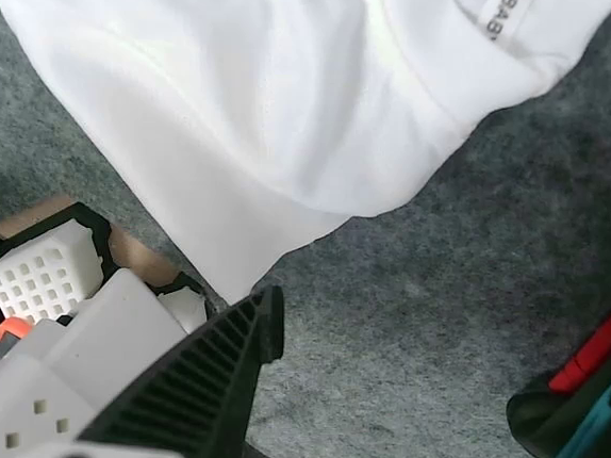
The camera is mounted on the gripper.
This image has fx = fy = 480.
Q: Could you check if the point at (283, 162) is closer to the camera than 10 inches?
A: Yep
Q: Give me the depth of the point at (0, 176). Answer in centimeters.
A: 20.5 centimeters or so.
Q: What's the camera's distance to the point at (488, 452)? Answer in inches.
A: Estimated at 8.8 inches.
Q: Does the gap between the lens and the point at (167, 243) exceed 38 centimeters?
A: Nope
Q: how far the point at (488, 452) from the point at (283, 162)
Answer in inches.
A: roughly 6.7 inches
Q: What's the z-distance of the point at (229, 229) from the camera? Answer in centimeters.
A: 18.7 centimeters, roughly.
